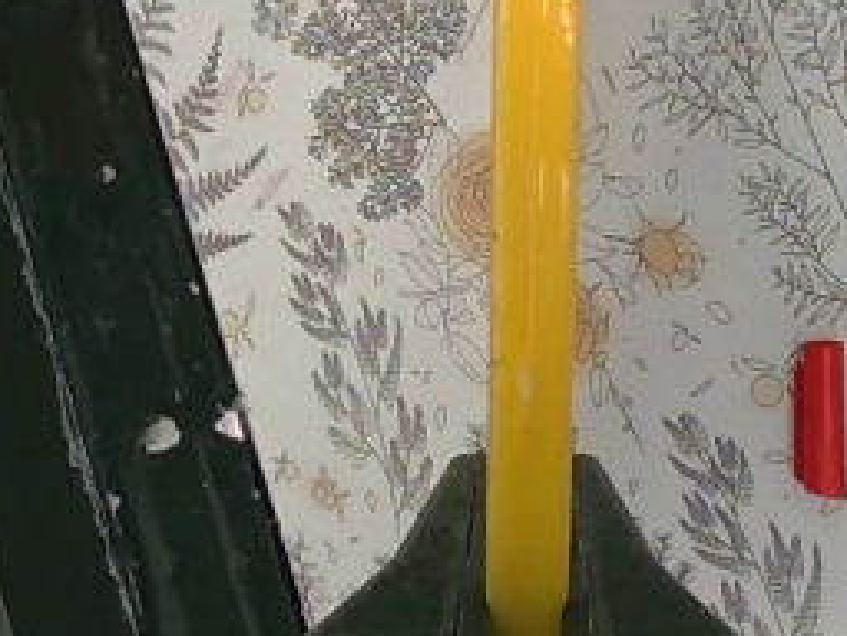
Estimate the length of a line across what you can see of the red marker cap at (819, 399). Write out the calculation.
Physical size: about 4.1 cm
Edge pixels: (818, 342), (822, 494)
Size in pixels = sqrt((822 - 818)^2 + (494 - 342)^2) = 152 px
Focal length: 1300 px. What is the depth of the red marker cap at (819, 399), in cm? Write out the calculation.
Distance from the camera = focal length * physical size / size in pixels = 1300 * 4.1 / 152 = 35.1 cm
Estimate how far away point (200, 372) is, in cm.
43.2
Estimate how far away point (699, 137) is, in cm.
36.5
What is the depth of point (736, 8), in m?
0.359
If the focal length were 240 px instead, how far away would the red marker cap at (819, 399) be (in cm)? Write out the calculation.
Distance from the camera = focal length * physical size / size in pixels = 240 * 4.1 / 152 = 6.5 cm
